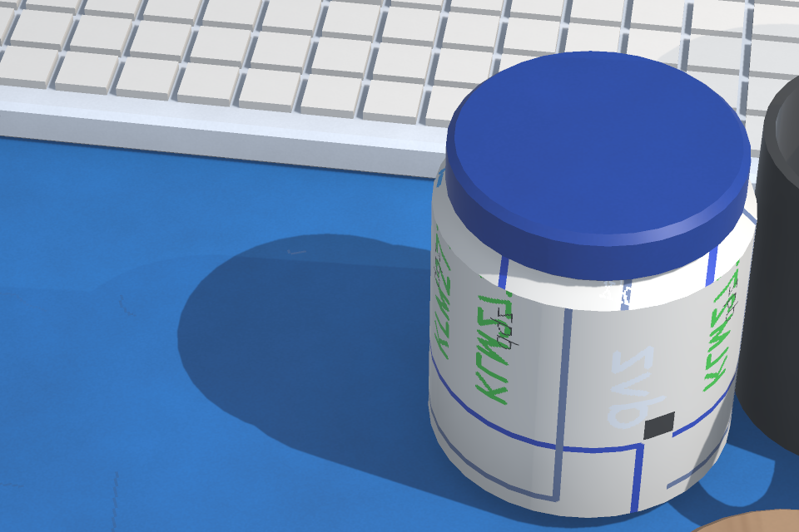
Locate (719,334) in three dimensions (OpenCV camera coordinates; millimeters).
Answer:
(80, 17, 638)

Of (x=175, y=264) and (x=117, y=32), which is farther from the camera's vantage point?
(x=117, y=32)

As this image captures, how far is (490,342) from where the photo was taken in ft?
2.078

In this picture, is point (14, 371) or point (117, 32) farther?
point (117, 32)

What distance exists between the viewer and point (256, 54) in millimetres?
790

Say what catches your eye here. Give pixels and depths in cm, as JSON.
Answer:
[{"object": "jar", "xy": [588, 283], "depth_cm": 61.4}]

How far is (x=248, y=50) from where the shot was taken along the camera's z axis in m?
0.796

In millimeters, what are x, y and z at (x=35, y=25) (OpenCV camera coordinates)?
(-114, -75, 800)

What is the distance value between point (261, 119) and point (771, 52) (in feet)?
0.523

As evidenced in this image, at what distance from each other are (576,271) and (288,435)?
11.8cm

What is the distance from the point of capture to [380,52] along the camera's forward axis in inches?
31.12

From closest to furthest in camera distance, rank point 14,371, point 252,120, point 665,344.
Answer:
1. point 665,344
2. point 14,371
3. point 252,120

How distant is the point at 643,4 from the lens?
81.0 centimetres

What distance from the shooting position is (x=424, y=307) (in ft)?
2.395

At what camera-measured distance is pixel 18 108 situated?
30.56 inches

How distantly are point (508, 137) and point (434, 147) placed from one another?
134mm

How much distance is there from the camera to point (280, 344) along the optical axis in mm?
719

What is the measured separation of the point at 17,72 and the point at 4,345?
0.104m
